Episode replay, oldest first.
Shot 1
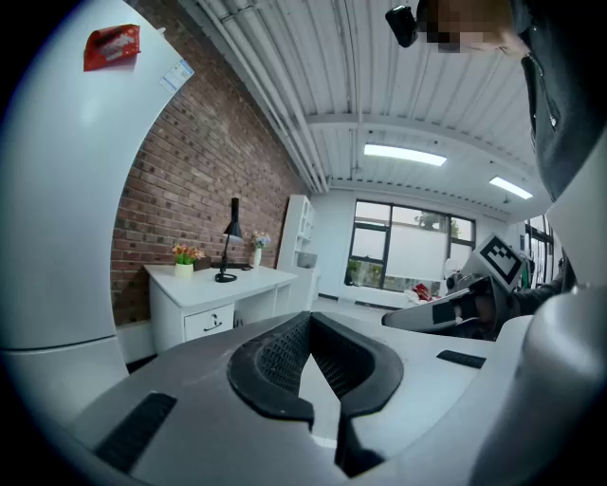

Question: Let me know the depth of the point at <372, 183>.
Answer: Approximately 10.3 feet.

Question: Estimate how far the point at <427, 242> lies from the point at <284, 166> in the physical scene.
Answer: Approximately 12.0 feet.

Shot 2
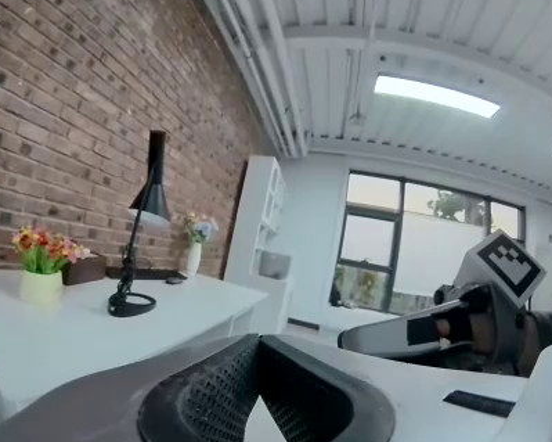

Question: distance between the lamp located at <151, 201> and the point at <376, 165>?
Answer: Approximately 11.2 feet.

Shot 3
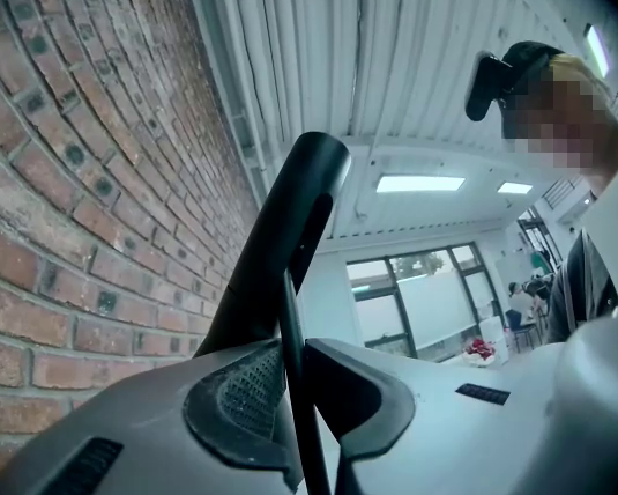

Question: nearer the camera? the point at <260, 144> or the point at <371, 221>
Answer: The point at <260, 144>.

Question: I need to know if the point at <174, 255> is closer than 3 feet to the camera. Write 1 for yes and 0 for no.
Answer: 1

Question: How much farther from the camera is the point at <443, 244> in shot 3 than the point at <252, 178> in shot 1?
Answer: 6.3 feet.

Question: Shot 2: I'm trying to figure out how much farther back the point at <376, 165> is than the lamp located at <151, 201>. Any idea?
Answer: Approximately 8.7 feet.

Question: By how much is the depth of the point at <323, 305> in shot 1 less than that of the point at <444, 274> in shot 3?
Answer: 1.7 feet.

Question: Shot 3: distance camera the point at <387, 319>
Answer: Approximately 9.1 feet.

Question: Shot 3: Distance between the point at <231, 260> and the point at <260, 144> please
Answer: Approximately 2.7 feet.

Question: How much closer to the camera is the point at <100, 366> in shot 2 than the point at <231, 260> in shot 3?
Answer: 1.8 feet.

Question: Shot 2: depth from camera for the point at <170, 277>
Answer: Approximately 3.1 feet.

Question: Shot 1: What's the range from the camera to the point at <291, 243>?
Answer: Approximately 7.2 feet.

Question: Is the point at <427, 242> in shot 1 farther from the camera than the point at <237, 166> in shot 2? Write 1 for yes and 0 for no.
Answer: 1

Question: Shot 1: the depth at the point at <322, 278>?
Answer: Approximately 10.6 feet.

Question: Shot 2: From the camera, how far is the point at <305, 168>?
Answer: Approximately 10.7 feet.

